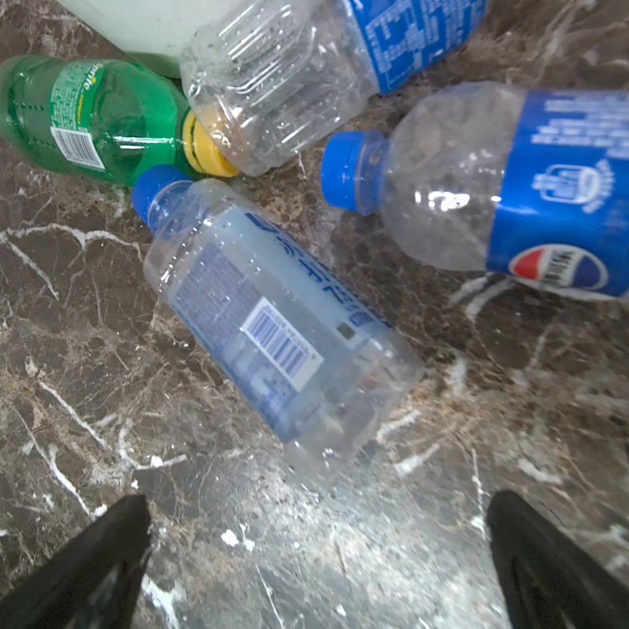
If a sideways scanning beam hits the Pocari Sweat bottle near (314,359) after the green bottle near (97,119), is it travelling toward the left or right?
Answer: Right.
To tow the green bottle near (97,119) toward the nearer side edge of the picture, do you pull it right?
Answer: No.
